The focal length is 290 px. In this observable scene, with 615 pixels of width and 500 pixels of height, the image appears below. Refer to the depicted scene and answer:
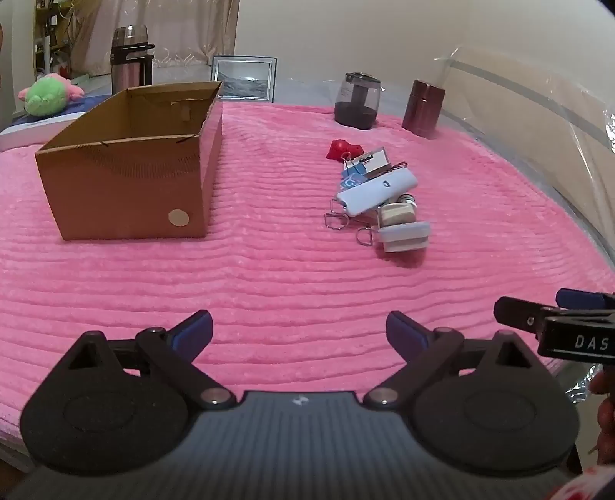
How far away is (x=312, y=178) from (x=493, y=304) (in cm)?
33.9

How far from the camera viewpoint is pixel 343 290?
0.293 meters

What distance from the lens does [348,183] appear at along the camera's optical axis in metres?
0.425

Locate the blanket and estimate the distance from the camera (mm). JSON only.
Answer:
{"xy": [269, 277], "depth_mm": 291}

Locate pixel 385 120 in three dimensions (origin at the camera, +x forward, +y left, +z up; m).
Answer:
(0.871, -0.285, 0.413)

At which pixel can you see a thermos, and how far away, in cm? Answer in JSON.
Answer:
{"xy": [131, 58], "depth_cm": 54.4}

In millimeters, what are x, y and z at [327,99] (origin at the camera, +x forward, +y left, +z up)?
(1015, -105, 559)

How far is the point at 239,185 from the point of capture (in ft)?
1.398

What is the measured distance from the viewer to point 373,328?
0.259m

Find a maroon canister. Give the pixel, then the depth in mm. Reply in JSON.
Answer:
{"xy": [423, 109], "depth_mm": 770}

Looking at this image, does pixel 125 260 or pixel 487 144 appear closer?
pixel 125 260

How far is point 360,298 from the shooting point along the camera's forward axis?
28.7 centimetres

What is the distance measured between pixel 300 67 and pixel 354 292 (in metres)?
1.388

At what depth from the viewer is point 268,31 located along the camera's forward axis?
113.7 cm

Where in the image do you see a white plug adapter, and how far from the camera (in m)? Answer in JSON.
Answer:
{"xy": [404, 235], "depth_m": 0.317}

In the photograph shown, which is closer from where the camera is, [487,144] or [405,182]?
[405,182]

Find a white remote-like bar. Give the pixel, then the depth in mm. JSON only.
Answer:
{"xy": [379, 190], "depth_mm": 389}

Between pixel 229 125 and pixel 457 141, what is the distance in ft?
2.516

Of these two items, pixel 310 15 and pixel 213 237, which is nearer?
pixel 213 237

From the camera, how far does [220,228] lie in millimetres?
347

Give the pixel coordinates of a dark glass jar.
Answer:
[356,101]

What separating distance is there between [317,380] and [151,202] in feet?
0.805

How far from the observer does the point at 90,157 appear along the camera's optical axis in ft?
0.754
